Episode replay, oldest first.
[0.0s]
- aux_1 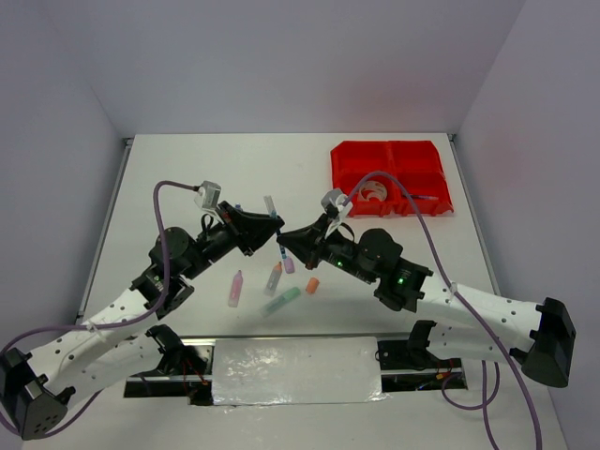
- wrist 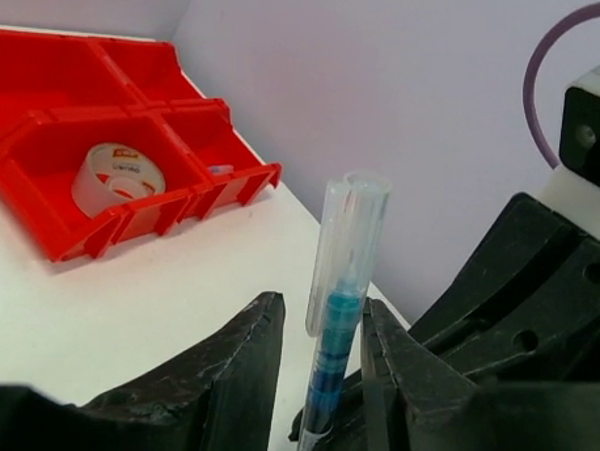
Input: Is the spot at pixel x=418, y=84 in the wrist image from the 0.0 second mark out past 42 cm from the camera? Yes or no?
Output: Yes
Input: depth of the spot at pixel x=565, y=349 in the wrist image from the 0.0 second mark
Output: About 16.2 cm
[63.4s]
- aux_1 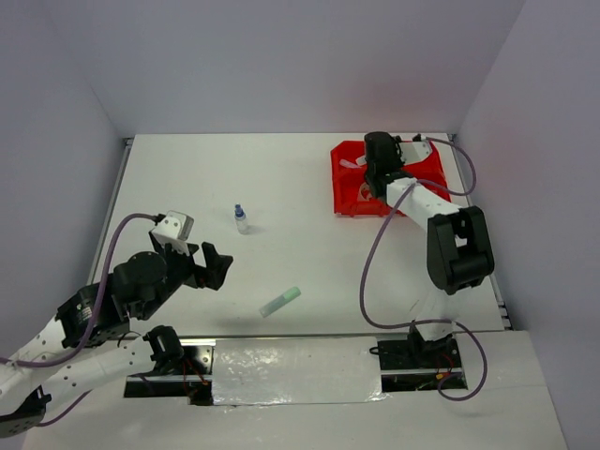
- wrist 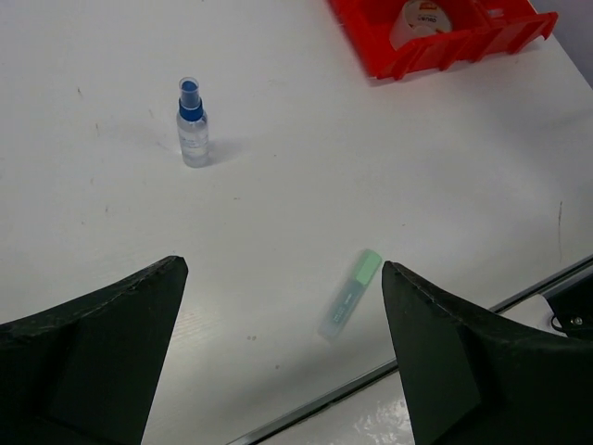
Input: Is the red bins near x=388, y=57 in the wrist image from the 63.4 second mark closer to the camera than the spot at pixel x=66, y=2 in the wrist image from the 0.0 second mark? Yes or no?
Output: Yes
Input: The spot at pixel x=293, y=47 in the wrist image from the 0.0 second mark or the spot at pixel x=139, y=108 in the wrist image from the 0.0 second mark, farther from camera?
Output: The spot at pixel x=293, y=47 in the wrist image from the 0.0 second mark
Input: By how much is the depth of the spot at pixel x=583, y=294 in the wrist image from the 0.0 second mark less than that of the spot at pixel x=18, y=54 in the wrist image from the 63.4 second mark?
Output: 27.2 cm
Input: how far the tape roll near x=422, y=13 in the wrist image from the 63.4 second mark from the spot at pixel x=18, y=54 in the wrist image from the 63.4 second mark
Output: About 56.4 cm
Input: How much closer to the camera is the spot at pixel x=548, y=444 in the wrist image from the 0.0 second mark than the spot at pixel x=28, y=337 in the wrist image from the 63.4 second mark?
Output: 3.6 cm
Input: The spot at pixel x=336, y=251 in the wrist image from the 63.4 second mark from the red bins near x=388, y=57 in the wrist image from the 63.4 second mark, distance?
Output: About 27.7 cm
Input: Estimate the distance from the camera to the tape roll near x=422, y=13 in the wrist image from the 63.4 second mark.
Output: About 56.5 cm
